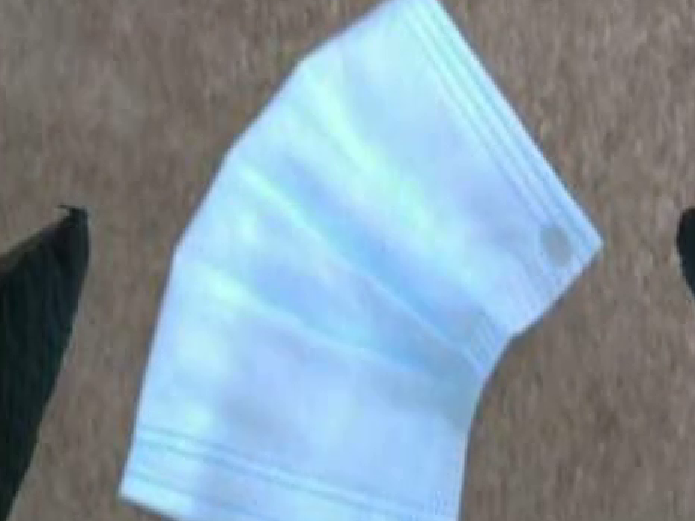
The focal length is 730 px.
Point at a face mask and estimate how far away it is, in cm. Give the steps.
Pixel: (385, 230)
Edges: (200, 209), (505, 343)
Apparent size = √((505 − 200)² + (343 − 209)²) = 333 px
Real size ≈ 9.0 cm
Distance from the camera = focal length × real size ÷ apparent size = 730 × 9.0 ÷ 333 = 19.7 cm
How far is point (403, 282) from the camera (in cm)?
19.6
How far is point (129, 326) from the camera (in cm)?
20.6
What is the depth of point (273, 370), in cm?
19.6
